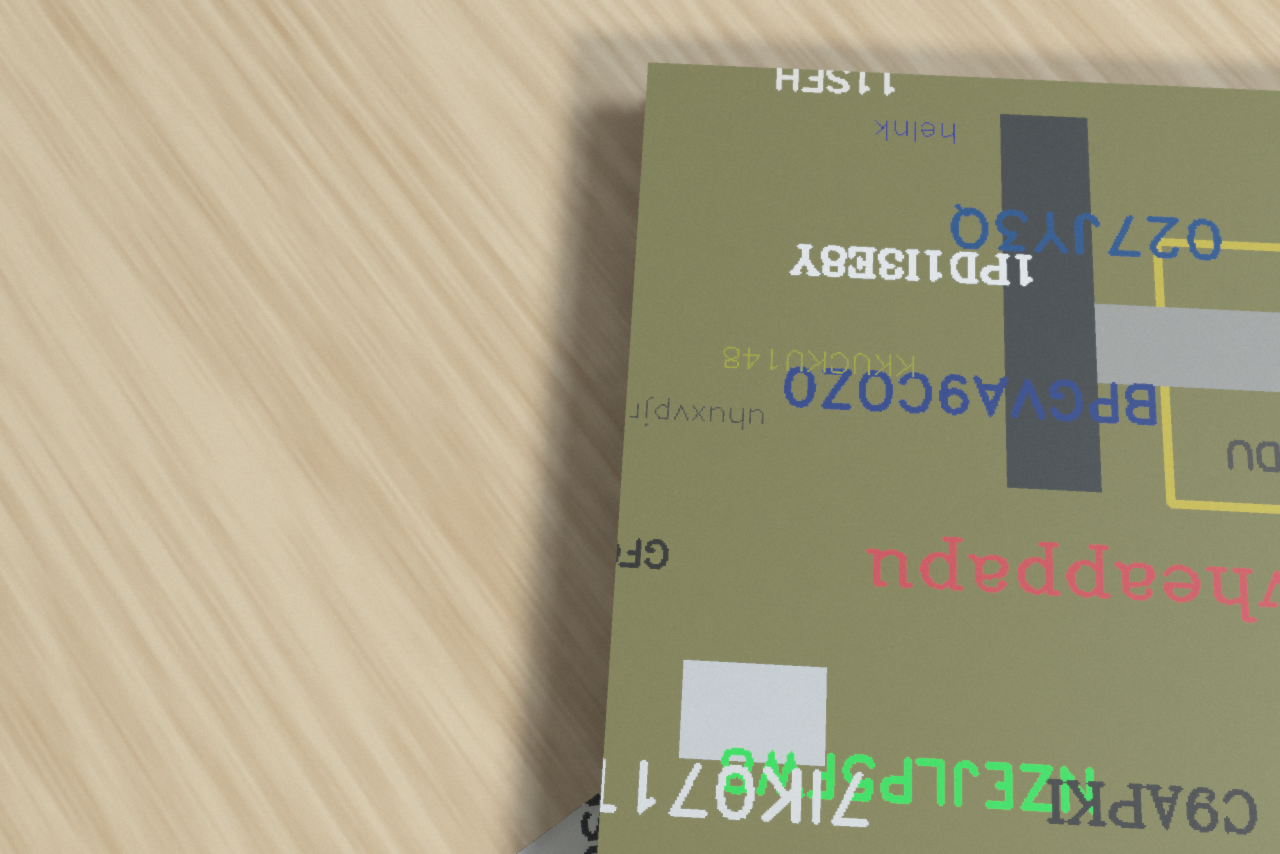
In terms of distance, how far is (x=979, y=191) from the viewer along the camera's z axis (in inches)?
11.60

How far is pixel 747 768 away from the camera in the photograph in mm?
261

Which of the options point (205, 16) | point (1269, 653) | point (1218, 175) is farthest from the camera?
point (205, 16)

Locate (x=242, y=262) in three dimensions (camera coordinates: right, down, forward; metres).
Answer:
(-0.070, -0.029, 0.304)

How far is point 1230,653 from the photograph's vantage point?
266 millimetres

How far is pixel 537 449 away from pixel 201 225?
0.074 meters

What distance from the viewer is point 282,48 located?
1.049 ft

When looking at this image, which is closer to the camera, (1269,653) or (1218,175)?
(1269,653)

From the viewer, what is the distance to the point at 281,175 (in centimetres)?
31.0

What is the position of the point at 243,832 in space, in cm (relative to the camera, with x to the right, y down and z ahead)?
(-6.2, 6.4, 27.0)

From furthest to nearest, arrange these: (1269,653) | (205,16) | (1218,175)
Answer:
(205,16) > (1218,175) > (1269,653)

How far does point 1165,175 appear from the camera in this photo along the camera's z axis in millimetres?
295

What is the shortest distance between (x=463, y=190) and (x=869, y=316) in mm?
77

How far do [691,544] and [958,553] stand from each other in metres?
0.042

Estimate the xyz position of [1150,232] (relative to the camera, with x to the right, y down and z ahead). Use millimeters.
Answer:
(87, -33, 292)

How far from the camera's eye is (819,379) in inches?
11.13

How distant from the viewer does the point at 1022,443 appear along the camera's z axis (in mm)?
278

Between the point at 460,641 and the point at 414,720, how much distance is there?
1.5 cm

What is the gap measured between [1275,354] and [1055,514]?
0.047 m

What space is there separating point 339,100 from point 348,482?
0.244 feet

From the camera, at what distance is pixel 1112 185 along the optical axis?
295 millimetres

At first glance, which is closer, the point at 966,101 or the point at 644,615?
the point at 644,615

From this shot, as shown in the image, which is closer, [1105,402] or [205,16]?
[1105,402]
